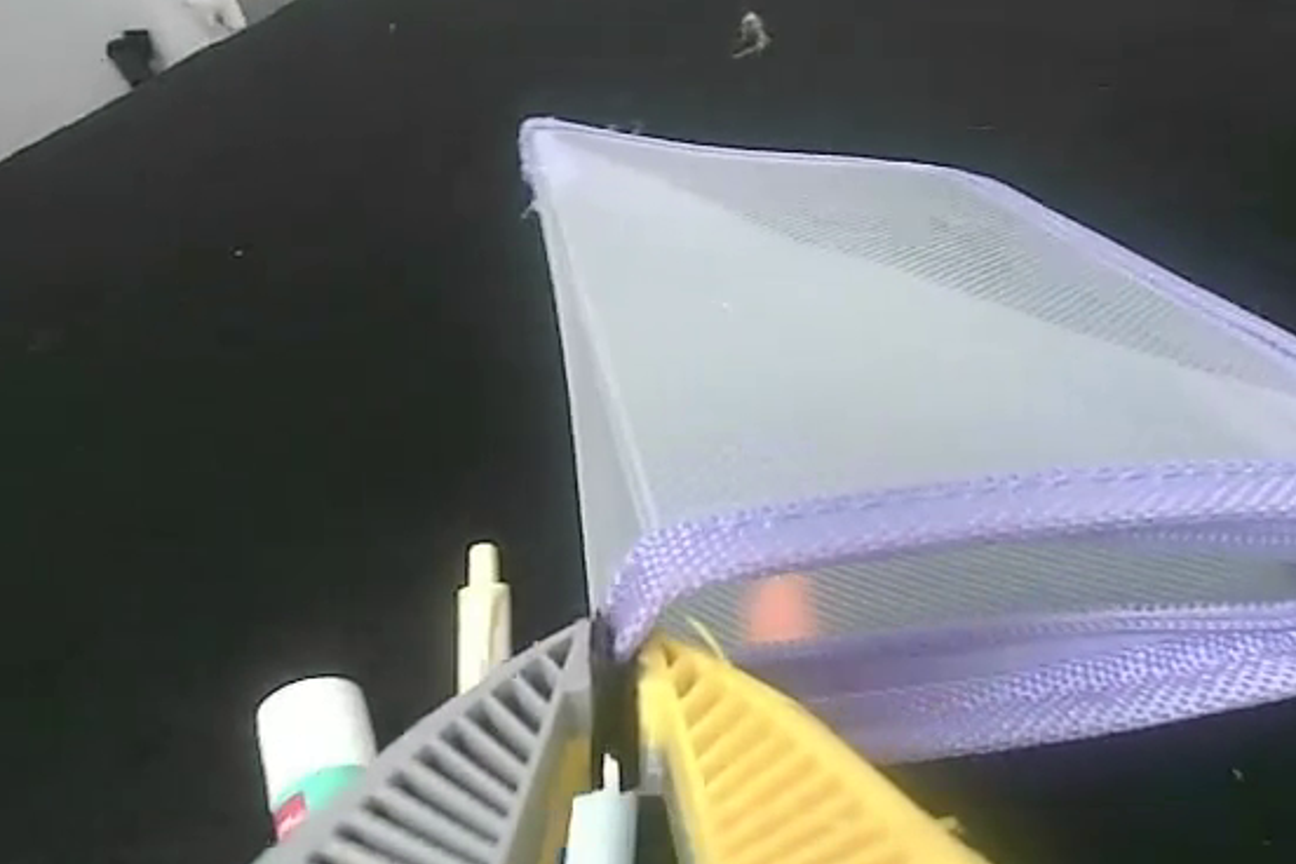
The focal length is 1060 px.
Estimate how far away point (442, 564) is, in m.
0.27
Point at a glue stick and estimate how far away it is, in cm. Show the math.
Pixel: (315, 743)
Edges: (264, 766), (373, 739)
Apparent size = sqrt((373 - 264)**2 + (766 - 739)**2) = 112 px
True size ~ 2.2 cm
Depth = focal length * true size / apparent size = 1060 * 2.2 / 112 = 20.8 cm
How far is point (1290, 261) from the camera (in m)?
0.30
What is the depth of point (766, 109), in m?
0.39
